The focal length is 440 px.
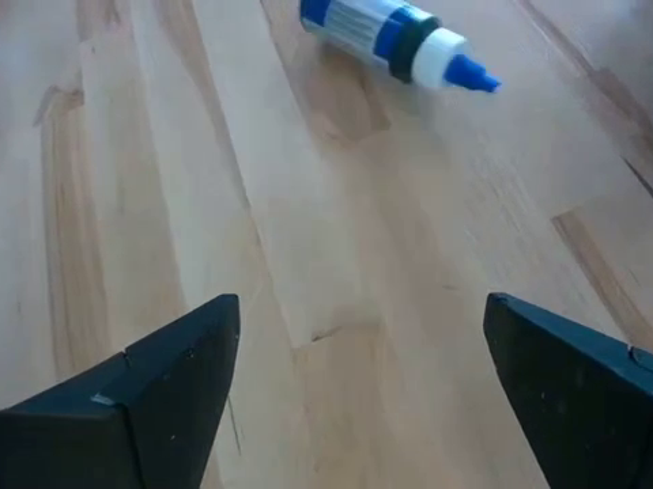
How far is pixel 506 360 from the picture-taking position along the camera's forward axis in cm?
10.4

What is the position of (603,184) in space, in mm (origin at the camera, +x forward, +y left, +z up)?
(201, -127, 28)

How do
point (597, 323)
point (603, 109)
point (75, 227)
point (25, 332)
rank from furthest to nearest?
point (75, 227), point (25, 332), point (603, 109), point (597, 323)

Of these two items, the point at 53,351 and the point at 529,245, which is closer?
the point at 529,245

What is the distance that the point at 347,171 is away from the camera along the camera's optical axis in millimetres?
234

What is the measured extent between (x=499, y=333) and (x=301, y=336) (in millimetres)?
114

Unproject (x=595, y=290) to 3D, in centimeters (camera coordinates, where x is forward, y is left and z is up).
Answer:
(18.4, -11.3, -1.9)

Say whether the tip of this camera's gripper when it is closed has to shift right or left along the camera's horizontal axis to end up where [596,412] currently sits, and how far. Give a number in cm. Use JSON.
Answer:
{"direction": "right", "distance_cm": 3.4}

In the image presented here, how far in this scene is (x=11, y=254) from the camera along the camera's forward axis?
0.863 ft

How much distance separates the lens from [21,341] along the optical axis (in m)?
0.238

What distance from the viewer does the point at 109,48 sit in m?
0.318

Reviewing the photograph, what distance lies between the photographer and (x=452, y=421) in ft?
0.583

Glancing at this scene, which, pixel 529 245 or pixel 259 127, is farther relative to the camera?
pixel 259 127

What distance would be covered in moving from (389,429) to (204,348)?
0.125 meters

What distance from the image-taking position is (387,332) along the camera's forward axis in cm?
19.7

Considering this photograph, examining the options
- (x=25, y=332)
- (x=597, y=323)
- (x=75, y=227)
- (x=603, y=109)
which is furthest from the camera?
(x=75, y=227)

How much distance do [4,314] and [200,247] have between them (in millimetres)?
120

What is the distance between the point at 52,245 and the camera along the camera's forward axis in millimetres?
259

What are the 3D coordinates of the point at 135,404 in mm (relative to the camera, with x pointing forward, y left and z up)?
(59, 25, -21)

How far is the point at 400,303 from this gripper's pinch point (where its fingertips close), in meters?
0.094

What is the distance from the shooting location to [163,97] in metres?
0.285

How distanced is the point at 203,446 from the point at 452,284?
0.141m

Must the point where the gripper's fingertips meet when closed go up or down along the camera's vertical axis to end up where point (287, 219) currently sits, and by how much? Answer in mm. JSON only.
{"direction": "up", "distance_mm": 32}

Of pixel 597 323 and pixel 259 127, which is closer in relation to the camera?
pixel 597 323

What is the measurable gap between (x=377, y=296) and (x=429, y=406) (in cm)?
5.2

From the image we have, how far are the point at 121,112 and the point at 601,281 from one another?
0.289m

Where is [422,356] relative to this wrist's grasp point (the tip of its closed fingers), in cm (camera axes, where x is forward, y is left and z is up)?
(8.1, -2.9, -3.0)
